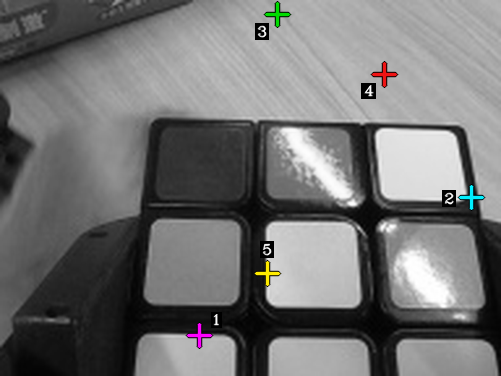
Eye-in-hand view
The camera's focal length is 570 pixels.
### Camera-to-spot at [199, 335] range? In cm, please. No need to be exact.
roughly 7 cm

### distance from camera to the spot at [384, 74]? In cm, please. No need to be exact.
roughly 26 cm

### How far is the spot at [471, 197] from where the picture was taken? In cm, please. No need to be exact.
roughly 8 cm

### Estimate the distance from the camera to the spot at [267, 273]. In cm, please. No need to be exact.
roughly 8 cm

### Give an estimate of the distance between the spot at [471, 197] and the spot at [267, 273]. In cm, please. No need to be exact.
roughly 3 cm

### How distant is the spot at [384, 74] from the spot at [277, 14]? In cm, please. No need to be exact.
roughly 6 cm

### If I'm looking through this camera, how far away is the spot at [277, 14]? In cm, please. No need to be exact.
roughly 27 cm

